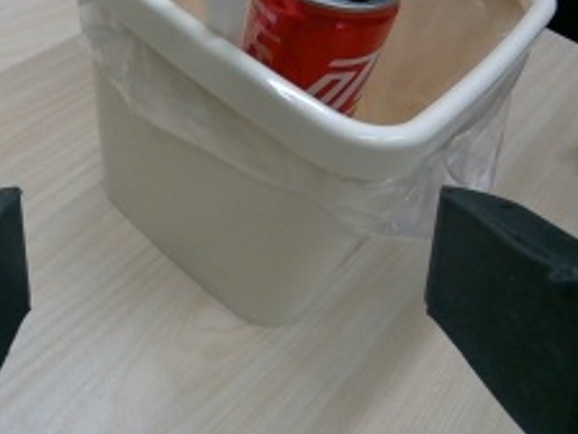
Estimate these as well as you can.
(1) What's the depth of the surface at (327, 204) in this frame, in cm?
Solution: 19.5
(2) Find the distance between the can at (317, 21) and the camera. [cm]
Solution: 20.2
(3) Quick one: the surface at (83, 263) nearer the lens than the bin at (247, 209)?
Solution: no
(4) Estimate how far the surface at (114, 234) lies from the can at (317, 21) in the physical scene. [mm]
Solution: 164
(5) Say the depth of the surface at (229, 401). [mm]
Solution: 264
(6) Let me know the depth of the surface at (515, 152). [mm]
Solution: 419
